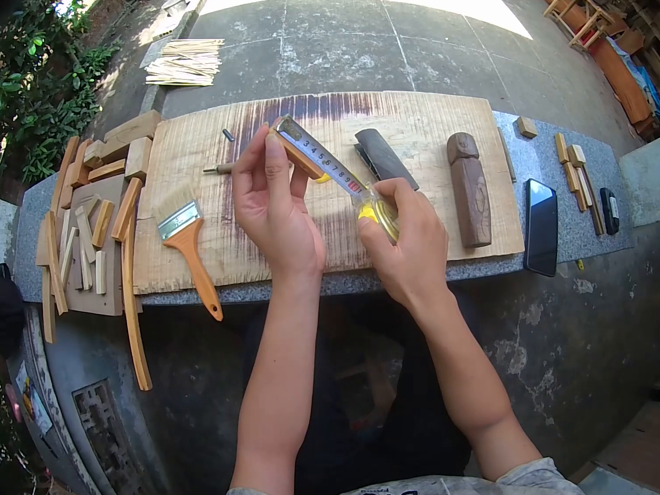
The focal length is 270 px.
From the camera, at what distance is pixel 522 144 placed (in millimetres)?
388

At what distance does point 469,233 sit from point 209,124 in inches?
15.79

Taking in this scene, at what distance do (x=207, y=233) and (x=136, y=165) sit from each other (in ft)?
0.581

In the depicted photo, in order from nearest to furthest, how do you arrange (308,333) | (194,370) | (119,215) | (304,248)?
(304,248) → (308,333) → (119,215) → (194,370)

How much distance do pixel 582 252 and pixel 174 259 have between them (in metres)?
0.705

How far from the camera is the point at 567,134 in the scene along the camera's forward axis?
0.405 m

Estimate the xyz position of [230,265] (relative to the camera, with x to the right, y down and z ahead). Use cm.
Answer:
(-12.3, 2.2, 31.9)

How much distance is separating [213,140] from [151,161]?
0.114 m

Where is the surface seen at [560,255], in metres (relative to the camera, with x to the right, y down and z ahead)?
(0.412, 0.012, 0.354)

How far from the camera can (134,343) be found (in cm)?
29.2

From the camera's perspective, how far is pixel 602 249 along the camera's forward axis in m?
0.366

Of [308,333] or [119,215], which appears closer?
[308,333]

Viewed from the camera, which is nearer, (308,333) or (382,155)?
(308,333)

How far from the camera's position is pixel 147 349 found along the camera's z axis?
895mm

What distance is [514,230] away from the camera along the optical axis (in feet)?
1.098

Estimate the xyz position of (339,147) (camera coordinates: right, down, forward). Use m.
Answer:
(0.012, -0.135, 0.348)

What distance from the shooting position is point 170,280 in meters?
0.314

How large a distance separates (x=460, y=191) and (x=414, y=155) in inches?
3.26

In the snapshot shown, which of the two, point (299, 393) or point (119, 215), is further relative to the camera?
point (119, 215)

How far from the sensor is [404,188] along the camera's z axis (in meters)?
0.266

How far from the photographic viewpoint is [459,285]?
0.958m

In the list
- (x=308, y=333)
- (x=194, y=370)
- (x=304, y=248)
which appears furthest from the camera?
(x=194, y=370)

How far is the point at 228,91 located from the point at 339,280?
163.3 centimetres
